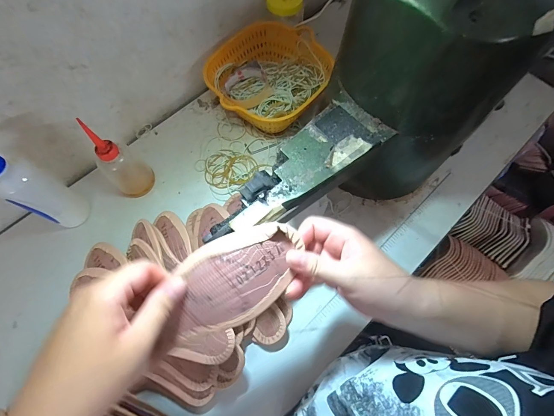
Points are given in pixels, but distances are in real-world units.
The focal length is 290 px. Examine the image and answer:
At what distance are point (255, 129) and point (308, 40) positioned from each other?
188 mm

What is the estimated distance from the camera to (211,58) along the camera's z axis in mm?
519

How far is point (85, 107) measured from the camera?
451mm

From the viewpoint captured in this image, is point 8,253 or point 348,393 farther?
point 8,253

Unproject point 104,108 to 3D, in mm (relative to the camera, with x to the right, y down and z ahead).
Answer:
(-283, -162, 477)

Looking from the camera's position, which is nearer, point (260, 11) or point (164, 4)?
point (164, 4)

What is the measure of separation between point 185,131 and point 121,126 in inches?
4.36

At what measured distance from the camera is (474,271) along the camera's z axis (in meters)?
0.896

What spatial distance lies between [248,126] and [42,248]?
41.1 cm

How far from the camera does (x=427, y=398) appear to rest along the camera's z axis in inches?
9.03

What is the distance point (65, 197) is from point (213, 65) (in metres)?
0.331

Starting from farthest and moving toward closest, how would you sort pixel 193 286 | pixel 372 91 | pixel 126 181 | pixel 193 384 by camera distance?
pixel 126 181, pixel 193 384, pixel 372 91, pixel 193 286

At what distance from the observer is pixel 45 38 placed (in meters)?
0.357

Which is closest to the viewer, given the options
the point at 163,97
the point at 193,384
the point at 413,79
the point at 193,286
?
the point at 193,286

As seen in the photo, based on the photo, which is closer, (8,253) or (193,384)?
(193,384)

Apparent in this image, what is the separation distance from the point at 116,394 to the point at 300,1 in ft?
2.058

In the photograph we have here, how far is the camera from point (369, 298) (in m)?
0.256

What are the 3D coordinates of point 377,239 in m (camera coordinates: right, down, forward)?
(0.170, 0.054, 0.494)

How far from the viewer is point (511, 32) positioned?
23.4 centimetres

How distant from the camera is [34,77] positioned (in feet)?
1.232

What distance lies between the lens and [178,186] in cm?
53.0

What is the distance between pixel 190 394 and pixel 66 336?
0.872ft

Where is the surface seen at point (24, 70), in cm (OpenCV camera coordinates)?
(-31.5, -17.2, 36.3)
